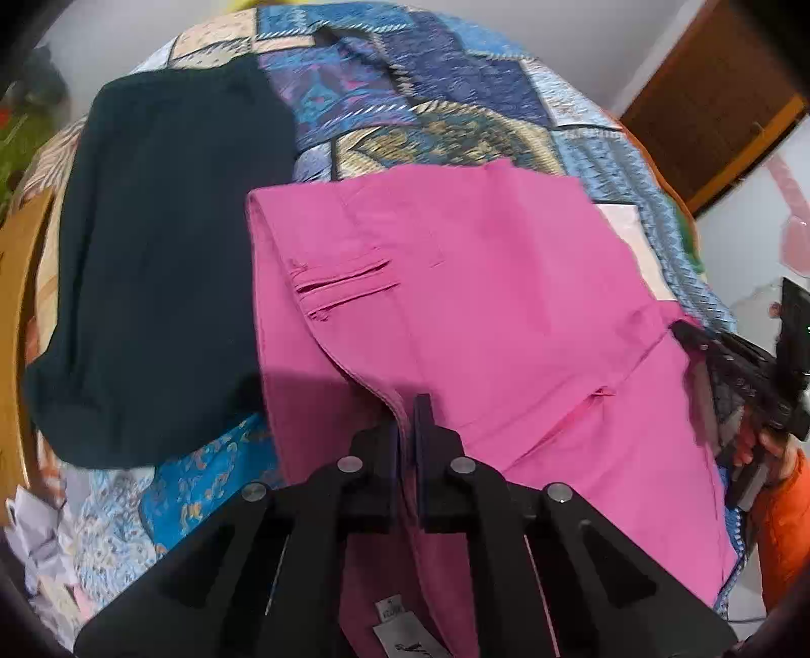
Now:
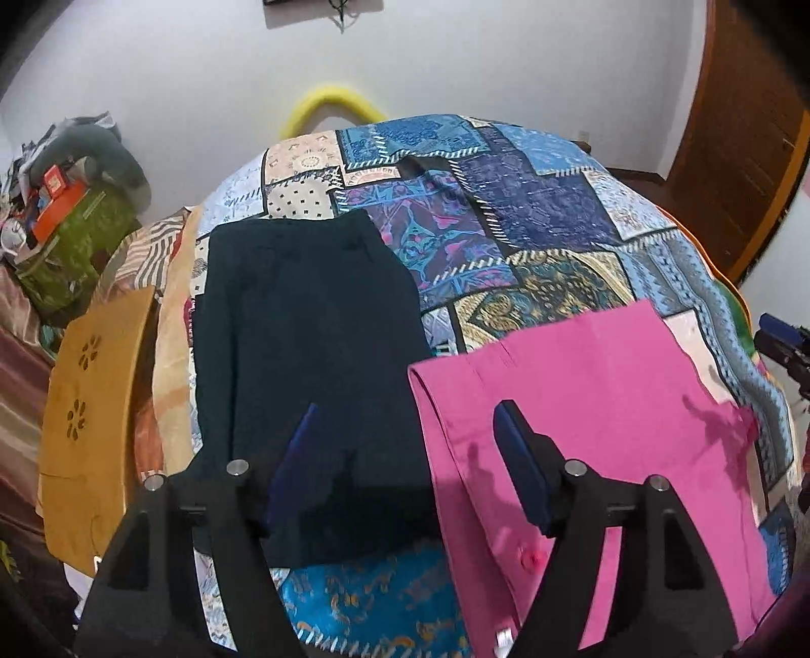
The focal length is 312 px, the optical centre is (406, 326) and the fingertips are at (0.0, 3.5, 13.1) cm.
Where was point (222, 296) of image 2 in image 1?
[88, 155]
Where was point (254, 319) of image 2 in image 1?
[117, 176]
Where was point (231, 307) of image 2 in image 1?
[96, 166]
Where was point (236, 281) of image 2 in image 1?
[106, 137]
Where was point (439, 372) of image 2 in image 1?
[288, 199]
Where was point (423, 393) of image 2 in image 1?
[262, 225]
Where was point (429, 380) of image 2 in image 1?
[271, 208]
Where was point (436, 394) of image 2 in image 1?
[278, 226]
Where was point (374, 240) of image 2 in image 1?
[261, 86]
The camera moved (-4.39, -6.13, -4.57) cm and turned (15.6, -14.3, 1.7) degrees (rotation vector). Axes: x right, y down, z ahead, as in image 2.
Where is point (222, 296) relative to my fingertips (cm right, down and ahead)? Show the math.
In image 1: (88, 155)
Lens distortion: too large to triangulate
Depth by eye: about 24.5 cm
Right of the camera: about -16.5 cm
Down from the camera: about -2.7 cm
Offset = (right, down, depth) - fingertips = (-16.5, -2.7, 24.5) - (0.0, 3.5, 13.1) = (-16.5, -6.2, 11.4) cm
Between the fingers? no
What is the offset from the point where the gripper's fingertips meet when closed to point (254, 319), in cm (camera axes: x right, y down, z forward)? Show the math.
In image 1: (117, 176)
Lens distortion: too large to triangulate
Depth by eye: about 25.3 cm
Right of the camera: about -13.4 cm
Down from the camera: about -0.6 cm
Offset = (right, down, depth) - fingertips = (-13.4, -0.6, 25.3) - (0.0, 3.5, 13.1) = (-13.4, -4.1, 12.2) cm
Between the fingers? no
